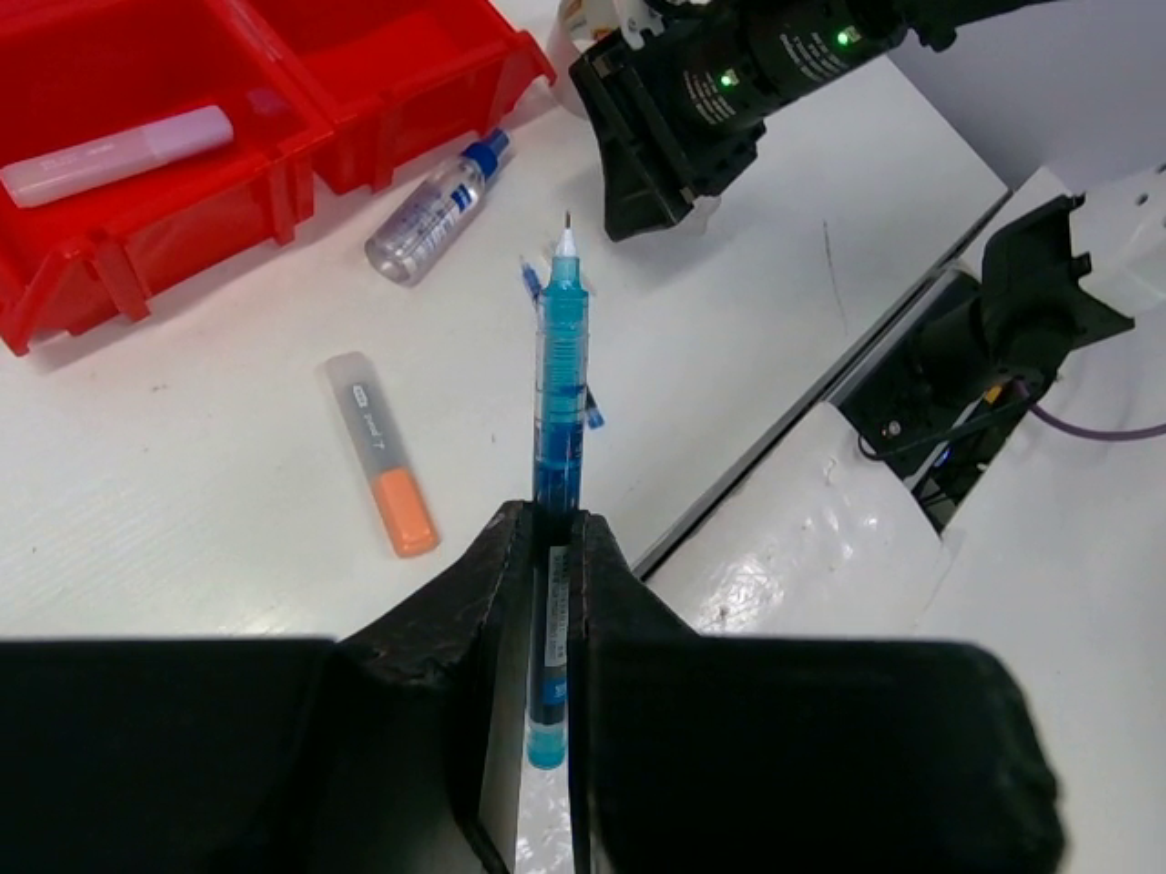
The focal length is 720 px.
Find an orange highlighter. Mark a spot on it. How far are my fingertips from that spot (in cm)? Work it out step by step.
Where the fingertips would meet: pixel (553, 523), depth: about 14.9 cm
Orange highlighter: pixel (350, 372), depth: about 39.8 cm
Forward = object depth - fingertip depth = 39.8 - 14.9 = 24.9 cm
Right of the fingertips: about -12.3 cm
Down from the fingertips: about -5.6 cm
Total distance = sqrt(forward^2 + right^2 + down^2) = sqrt(24.9^2 + (-12.3)^2 + (-5.6)^2) = 28.3 cm
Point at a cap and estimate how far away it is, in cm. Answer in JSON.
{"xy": [487, 150], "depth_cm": 45.4}
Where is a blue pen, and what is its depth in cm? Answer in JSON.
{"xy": [560, 372], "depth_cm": 13.3}
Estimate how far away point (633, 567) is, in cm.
42.6
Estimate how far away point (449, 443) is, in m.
0.410
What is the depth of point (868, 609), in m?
0.464
